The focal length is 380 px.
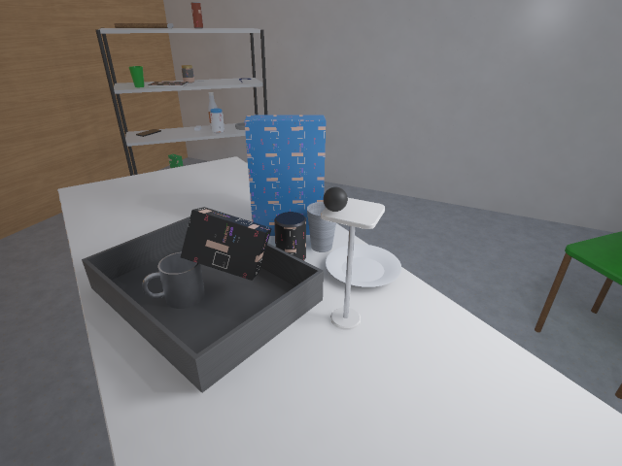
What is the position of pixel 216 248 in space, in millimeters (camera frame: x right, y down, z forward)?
(-181, 29, 725)

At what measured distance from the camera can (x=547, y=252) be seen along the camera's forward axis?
2386mm

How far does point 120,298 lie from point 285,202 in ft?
1.456

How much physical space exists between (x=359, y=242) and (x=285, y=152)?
30.0cm

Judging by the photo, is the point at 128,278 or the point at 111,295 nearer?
the point at 111,295

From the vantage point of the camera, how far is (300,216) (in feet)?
2.897

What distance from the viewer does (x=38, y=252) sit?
91.63 inches

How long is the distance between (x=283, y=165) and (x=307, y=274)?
0.965 ft

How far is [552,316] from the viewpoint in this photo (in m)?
1.874

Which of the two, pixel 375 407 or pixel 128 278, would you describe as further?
pixel 128 278

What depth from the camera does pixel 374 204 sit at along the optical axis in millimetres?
644

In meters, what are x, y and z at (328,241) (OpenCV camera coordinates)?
(0.042, 0.020, 0.939)

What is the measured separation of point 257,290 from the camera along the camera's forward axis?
815 mm

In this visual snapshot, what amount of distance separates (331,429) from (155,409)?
265mm

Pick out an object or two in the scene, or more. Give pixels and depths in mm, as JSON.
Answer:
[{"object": "mug", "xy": [178, 284], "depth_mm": 734}, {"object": "ball", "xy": [335, 199], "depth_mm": 592}, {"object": "box", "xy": [285, 164], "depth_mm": 926}, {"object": "cup", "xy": [320, 228], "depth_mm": 913}]

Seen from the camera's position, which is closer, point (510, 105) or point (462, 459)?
point (462, 459)

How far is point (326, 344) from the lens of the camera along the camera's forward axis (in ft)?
2.259

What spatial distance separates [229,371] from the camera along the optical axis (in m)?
0.633
